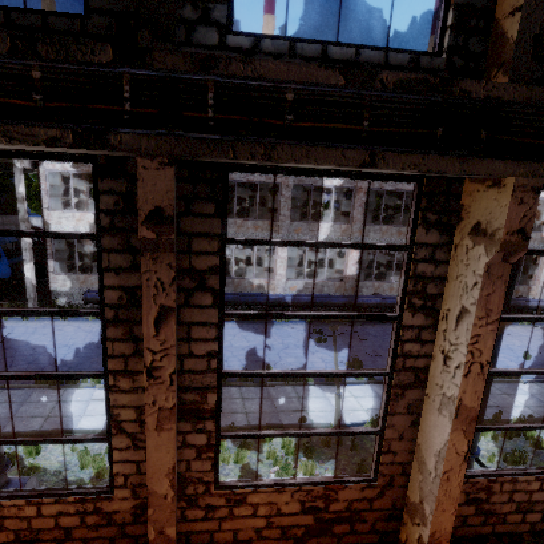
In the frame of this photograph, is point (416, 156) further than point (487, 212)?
No

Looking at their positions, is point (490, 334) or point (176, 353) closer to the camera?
point (176, 353)

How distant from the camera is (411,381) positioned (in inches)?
274

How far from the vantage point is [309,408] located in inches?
538

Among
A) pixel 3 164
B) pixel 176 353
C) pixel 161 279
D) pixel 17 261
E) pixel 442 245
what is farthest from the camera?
pixel 3 164

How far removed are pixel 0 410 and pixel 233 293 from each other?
47.4 feet

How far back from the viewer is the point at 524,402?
15389 mm

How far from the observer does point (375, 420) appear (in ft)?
41.2

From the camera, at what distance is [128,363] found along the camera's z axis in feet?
19.9

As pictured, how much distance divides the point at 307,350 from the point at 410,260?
1343 cm

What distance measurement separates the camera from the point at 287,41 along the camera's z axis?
582 cm

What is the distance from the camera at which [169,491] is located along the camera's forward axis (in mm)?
5642

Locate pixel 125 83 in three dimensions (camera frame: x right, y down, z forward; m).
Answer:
(-1.52, -1.91, 4.63)

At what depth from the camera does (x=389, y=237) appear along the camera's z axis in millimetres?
27386

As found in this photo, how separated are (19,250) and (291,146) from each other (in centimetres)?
2970

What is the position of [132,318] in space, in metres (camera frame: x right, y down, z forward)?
(-2.01, 0.68, 5.97)

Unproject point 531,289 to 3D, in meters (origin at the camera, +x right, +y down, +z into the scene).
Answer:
(17.46, 1.37, 29.88)

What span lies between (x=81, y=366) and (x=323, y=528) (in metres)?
12.1

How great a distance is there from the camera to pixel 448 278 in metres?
6.72

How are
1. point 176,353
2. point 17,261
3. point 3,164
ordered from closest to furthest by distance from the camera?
1. point 176,353
2. point 17,261
3. point 3,164

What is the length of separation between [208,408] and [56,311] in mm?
2638

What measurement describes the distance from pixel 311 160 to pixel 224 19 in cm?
213

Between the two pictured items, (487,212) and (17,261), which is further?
(17,261)
